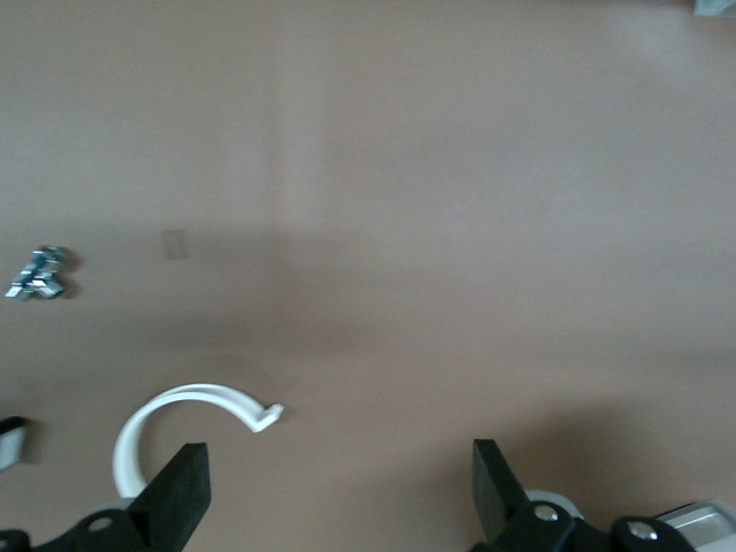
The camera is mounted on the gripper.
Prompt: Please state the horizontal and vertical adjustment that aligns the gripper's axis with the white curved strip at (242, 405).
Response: 11.9 cm left, 8.6 cm down.

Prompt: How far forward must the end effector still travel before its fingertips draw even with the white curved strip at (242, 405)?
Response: 27.3 cm.

